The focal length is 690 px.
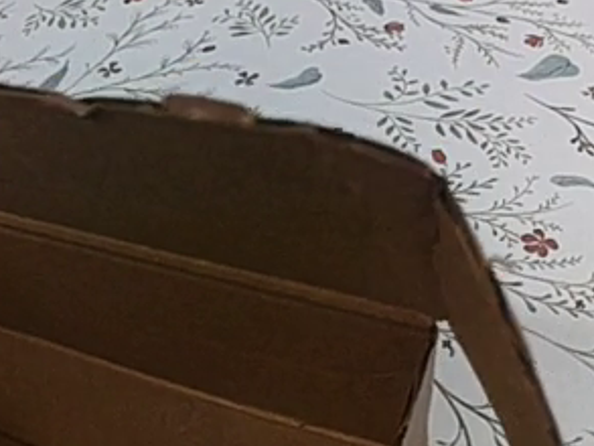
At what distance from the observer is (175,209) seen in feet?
0.348

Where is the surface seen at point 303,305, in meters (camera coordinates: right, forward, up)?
(0.001, 0.128, -0.015)

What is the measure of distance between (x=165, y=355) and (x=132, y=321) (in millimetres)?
17

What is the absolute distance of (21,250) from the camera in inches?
5.71

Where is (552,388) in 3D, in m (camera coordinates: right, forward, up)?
(0.090, 0.228, -0.058)

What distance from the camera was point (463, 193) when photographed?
0.289 metres

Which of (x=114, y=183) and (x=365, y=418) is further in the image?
(x=365, y=418)

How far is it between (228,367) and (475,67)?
23.7 centimetres

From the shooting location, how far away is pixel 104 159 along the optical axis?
0.096 meters

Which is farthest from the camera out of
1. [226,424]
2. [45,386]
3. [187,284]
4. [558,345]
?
[558,345]

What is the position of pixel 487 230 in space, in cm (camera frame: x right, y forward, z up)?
(7.8, 27.6, -0.3)

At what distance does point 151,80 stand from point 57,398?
0.206 metres

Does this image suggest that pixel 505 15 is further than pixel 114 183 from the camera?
Yes

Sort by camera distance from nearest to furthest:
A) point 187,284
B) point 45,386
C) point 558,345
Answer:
point 187,284, point 45,386, point 558,345

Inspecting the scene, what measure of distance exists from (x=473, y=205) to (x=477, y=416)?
0.095 meters

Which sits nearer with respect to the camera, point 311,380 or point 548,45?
point 311,380

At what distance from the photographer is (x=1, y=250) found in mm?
149

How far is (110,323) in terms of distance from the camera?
166mm

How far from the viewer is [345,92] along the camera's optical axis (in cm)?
33.9

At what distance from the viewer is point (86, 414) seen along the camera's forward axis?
206mm

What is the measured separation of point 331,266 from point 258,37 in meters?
0.291

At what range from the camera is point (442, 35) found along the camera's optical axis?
1.188 ft

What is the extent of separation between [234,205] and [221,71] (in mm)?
275
